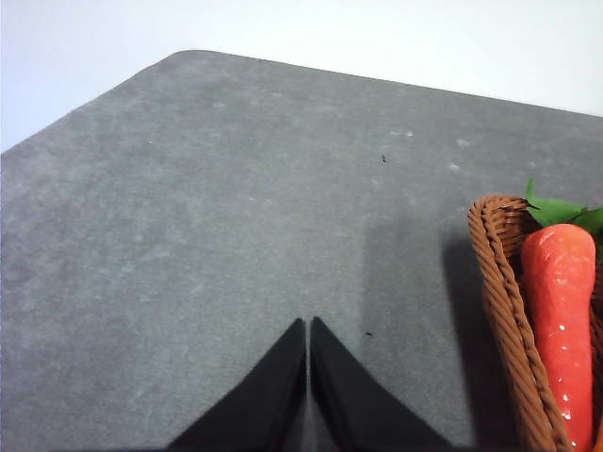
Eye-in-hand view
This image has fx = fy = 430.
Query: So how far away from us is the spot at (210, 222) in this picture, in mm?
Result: It's roughly 348 mm from the lens.
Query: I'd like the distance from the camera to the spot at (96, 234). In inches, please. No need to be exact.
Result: 13 in from the camera.
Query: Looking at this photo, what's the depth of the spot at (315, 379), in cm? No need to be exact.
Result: Looks like 11 cm.
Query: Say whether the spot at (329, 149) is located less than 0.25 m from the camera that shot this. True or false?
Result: False.
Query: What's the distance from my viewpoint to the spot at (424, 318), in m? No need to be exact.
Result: Its depth is about 0.29 m.
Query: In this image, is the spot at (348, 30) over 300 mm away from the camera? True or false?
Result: True.
